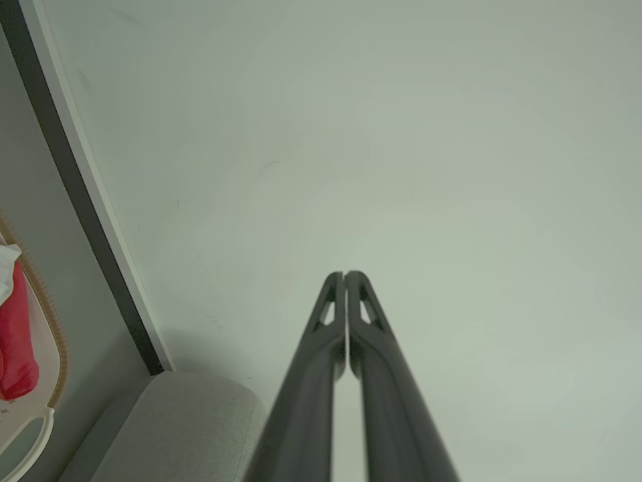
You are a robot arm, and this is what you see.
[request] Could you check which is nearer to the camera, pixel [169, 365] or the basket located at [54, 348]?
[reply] the basket located at [54, 348]
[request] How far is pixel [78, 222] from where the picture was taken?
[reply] 63.7 centimeters
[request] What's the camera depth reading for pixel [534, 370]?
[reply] 75.3 centimeters
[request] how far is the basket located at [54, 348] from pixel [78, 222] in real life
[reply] 30.3 centimeters
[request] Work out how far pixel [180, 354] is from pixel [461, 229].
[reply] 72.3 centimeters
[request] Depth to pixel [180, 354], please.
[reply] 82.4 centimeters
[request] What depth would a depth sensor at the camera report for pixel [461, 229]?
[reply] 59.5 centimeters
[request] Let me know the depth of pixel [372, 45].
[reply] 46.7 centimeters
